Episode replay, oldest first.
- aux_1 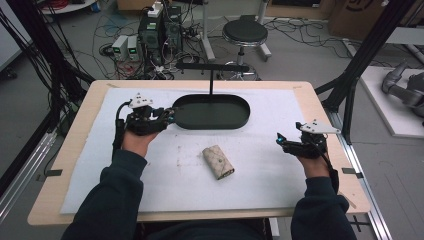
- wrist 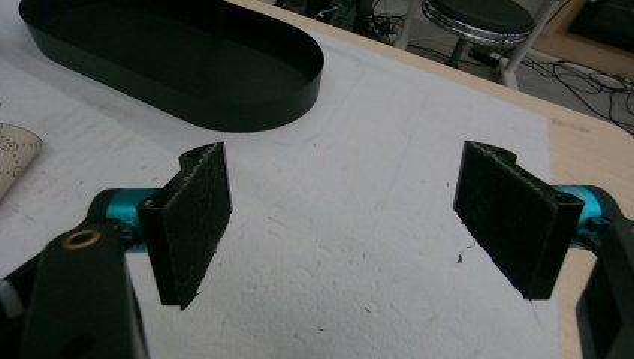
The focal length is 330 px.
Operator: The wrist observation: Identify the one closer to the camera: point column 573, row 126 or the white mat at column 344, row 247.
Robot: The white mat at column 344, row 247
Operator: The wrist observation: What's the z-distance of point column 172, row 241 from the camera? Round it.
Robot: 7 cm
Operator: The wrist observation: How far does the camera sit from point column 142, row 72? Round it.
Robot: 30 cm
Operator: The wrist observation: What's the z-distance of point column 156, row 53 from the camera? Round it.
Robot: 33 cm
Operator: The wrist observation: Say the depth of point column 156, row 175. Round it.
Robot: 23 cm
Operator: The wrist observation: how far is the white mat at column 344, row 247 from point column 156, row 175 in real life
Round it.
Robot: 14 cm
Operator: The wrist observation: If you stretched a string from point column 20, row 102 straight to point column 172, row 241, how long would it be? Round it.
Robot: 28 cm
